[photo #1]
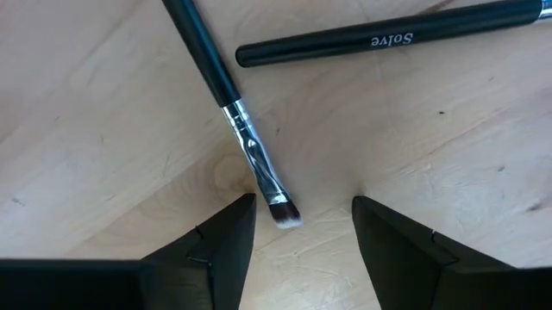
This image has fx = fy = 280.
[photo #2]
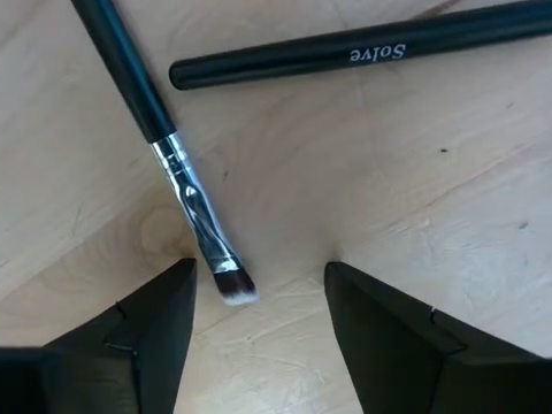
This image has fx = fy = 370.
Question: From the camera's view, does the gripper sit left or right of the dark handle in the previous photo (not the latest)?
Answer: left

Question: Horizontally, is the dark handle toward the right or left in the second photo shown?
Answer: right

